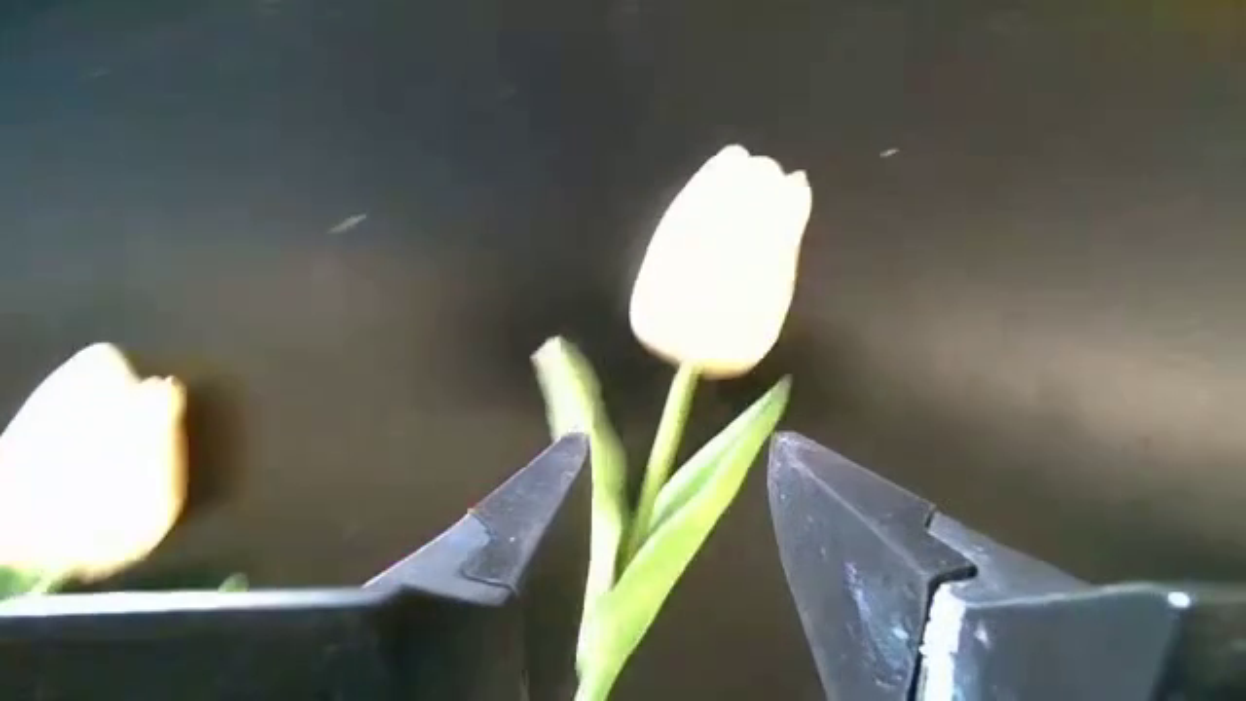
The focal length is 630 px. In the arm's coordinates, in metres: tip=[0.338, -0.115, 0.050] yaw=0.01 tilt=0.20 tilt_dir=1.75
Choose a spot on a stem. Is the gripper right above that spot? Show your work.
Stem: at (682, 392)
Spot straight below the gripper: (684, 388)
Error right in the picture ≈ 0.000 m
Error up in the picture ≈ -0.001 m
Picture right, in the arm's axes = (cos(yaw), sin(yaw)) = (cos(0.01), sin(0.01)) = (1.000, 0.010)
Picture up, in the arm's axes = (-sin(yaw), cos(yaw)) = (-0.010, 1.000)
Move = error right * picture right + error up * picture up = 0.000 * (1.000, 0.010) + (-0.001) * (-0.010, 1.000) = (0.000, -0.001) m
Target = tip + move = (0.338, -0.115) + (0.000, -0.001) = (0.338, -0.116) m
Length of the move = sqrt(0.000^2 + (-0.001)^2) = 0.001 m
Lined up (within 0.02 m)? 0.001 < 0.02, so yes
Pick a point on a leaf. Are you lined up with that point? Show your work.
Leaf: at (703, 495)
Spot straight below the gripper: (684, 388)
Error right in the picture ≈ 0.006 m
Error up in the picture ≈ -0.027 m
Picture right, in the arm's axes = (cos(yaw), sin(yaw)) = (cos(0.01), sin(0.01)) = (1.000, 0.010)
Picture up, in the arm's axes = (-sin(yaw), cos(yaw)) = (-0.010, 1.000)
Move = error right * picture right + error up * picture up = 0.006 * (1.000, 0.010) + (-0.027) * (-0.010, 1.000) = (0.006, -0.027) m
Target = tip + move = (0.338, -0.115) + (0.006, -0.027) = (0.344, -0.142) m
Length of the move = sqrt(0.006^2 + (-0.027)^2) = 0.028 m
Lined up (within 0.02 m)? 0.028 >= 0.02, so no
